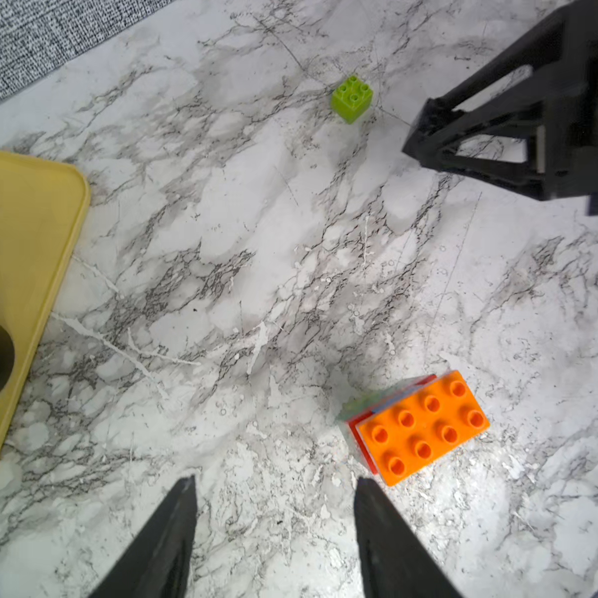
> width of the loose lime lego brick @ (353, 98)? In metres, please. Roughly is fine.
0.04 m
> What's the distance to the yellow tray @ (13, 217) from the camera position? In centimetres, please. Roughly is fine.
33 cm
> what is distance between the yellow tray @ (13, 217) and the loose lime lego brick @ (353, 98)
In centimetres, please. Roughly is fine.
36 cm
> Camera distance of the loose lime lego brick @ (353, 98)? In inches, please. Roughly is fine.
13 in
